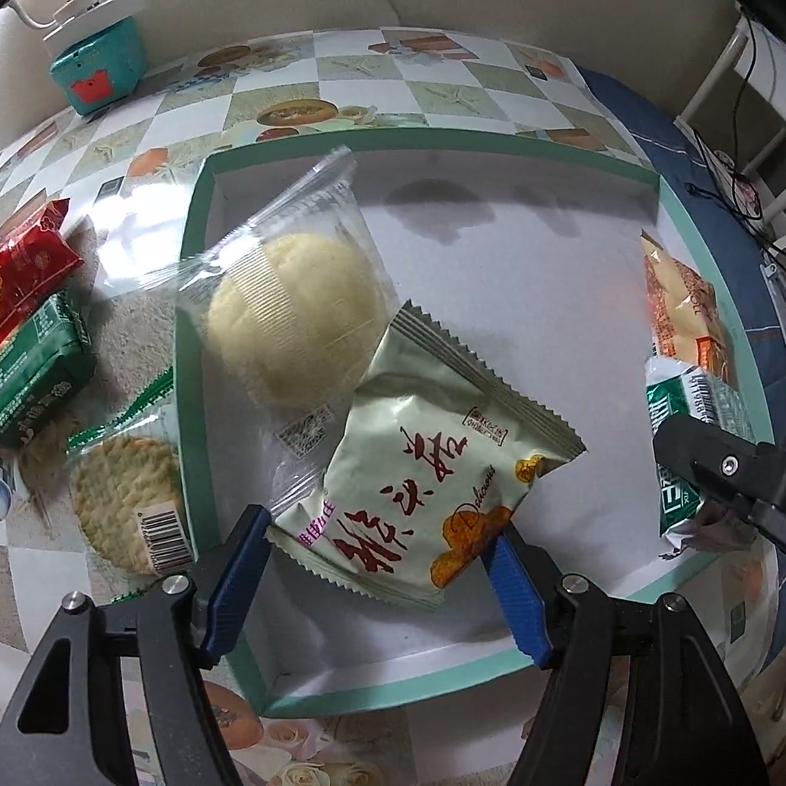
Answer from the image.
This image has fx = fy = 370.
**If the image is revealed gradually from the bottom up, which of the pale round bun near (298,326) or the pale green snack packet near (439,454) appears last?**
the pale round bun

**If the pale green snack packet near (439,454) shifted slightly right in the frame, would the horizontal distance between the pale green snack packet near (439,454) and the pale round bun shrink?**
no

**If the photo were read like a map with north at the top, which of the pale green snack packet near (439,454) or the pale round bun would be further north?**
the pale round bun

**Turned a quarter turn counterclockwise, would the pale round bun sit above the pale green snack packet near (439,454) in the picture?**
no

